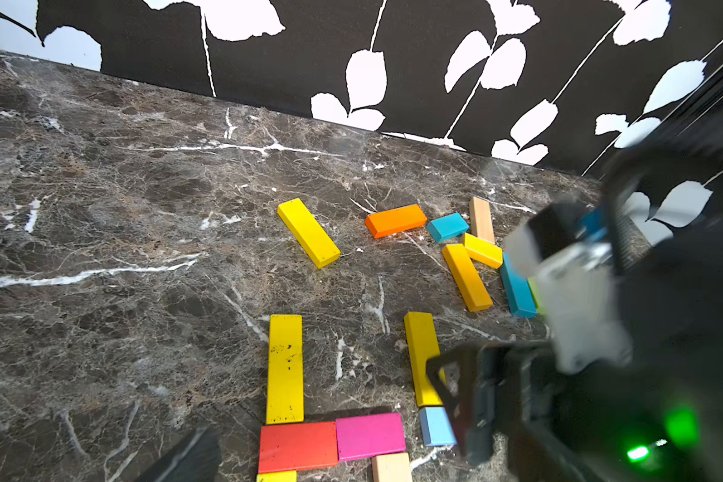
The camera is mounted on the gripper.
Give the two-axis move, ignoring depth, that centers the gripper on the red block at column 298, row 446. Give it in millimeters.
49 millimetres to the left and 139 millimetres down

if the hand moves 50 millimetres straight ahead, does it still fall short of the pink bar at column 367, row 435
yes

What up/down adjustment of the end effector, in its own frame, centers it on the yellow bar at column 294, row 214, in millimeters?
28 millimetres down

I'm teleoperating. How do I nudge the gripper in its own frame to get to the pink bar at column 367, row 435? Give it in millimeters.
5 millimetres to the right, 149 millimetres down and 106 millimetres forward

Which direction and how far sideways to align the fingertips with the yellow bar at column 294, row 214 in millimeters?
80 millimetres to the left

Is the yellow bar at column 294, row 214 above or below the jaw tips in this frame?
above

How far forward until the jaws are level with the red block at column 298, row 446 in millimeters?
90 millimetres

